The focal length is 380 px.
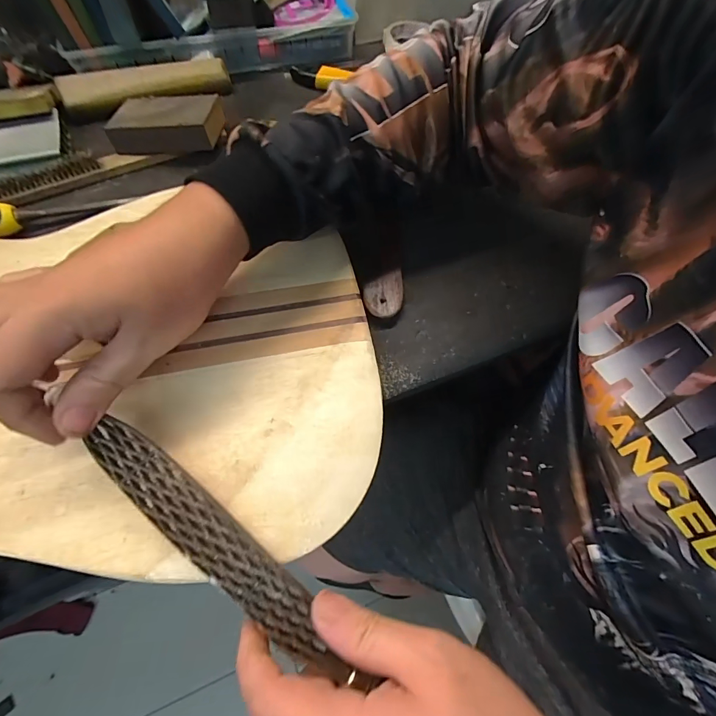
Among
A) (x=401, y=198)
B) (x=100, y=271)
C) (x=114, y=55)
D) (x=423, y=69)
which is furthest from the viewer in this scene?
(x=114, y=55)

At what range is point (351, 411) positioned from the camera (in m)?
0.27

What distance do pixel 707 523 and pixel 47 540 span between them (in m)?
0.36

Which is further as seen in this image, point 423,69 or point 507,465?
point 507,465

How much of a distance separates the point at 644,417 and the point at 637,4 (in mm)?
219

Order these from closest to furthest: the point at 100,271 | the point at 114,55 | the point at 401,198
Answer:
the point at 100,271 → the point at 401,198 → the point at 114,55

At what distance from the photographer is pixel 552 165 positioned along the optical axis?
0.26 m

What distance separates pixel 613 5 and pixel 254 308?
0.28 m

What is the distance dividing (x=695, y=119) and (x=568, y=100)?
7.7 centimetres

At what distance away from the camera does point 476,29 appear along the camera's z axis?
0.27 meters

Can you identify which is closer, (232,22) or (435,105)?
(435,105)

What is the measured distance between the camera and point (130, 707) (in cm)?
79.8

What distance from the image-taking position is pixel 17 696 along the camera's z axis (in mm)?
798

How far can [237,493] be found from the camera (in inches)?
9.39

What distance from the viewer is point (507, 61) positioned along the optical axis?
0.25 meters

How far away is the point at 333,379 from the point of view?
0.897 feet

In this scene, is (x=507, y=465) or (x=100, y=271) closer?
(x=100, y=271)

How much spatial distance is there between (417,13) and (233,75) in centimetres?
27.2

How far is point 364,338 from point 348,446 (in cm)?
8.1

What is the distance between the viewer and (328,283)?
0.31 metres

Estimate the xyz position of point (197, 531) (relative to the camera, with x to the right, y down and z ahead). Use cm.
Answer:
(-9.0, 9.7, 21.7)

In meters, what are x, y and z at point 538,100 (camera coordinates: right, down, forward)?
(0.116, -0.166, 0.242)

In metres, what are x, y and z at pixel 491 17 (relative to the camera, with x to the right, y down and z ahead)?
(0.093, -0.237, 0.260)
